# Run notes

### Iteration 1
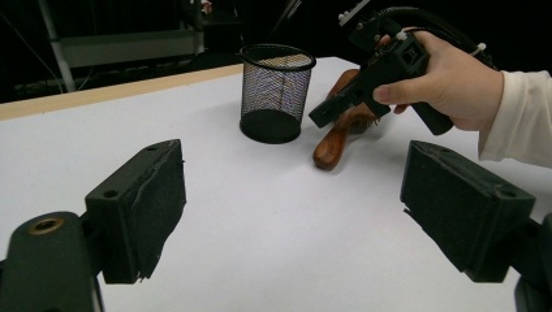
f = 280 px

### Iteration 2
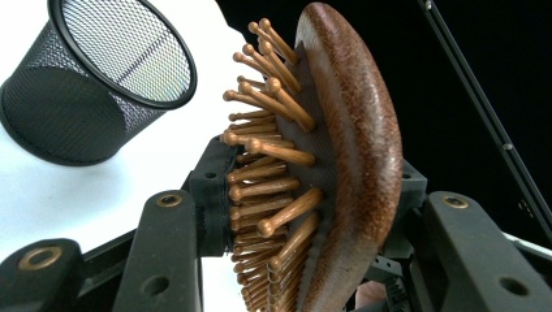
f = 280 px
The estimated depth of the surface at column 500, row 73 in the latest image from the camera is 91.3 cm.
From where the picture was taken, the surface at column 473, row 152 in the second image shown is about 100.7 cm away.
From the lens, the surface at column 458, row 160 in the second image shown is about 103.8 cm away.
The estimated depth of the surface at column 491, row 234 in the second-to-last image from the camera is 6.9 cm.
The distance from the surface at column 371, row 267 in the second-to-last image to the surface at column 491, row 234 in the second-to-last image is 17.7 cm.
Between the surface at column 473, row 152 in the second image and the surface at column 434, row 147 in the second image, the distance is 12.6 cm.
